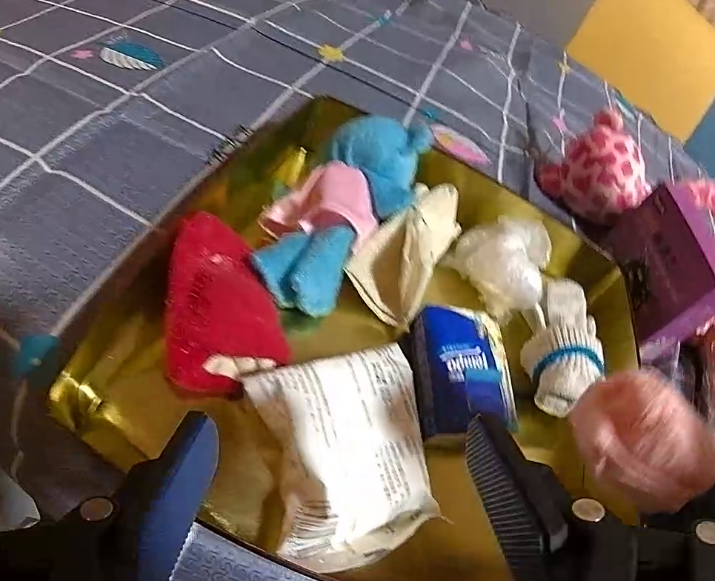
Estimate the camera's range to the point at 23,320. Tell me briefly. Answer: The point at 23,320 is at a depth of 18.5 cm.
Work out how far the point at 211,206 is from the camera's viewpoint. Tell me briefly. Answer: The depth of the point at 211,206 is 22.8 cm.
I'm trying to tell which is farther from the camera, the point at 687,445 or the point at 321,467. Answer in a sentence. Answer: Ranking the point at 687,445 and the point at 321,467 by depth, the farther comes out as the point at 321,467.
